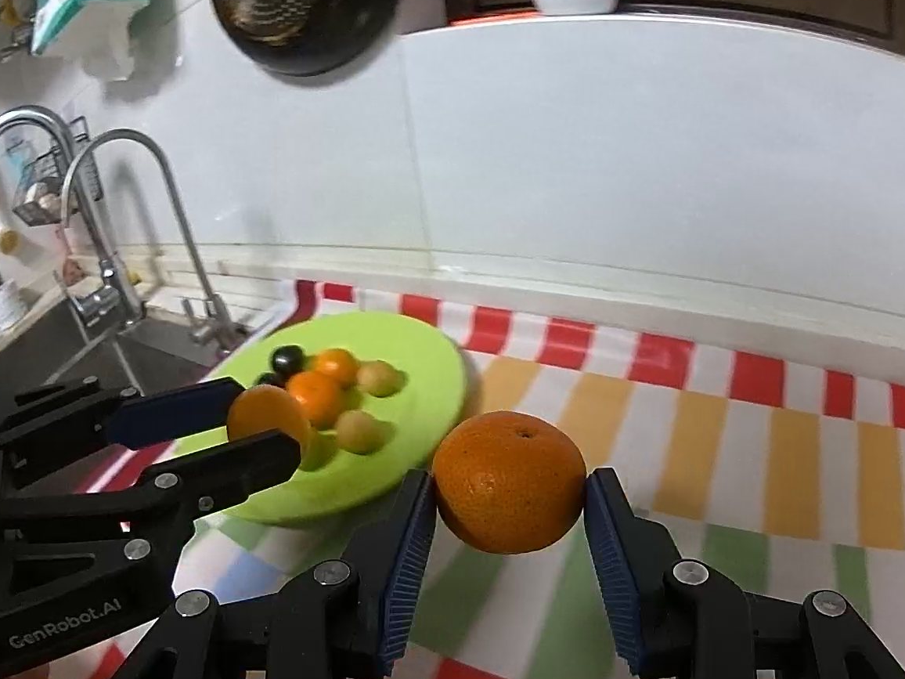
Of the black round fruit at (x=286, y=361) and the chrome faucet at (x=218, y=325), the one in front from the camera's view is the black round fruit.
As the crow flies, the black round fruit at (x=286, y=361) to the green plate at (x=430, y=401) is 13.0cm.
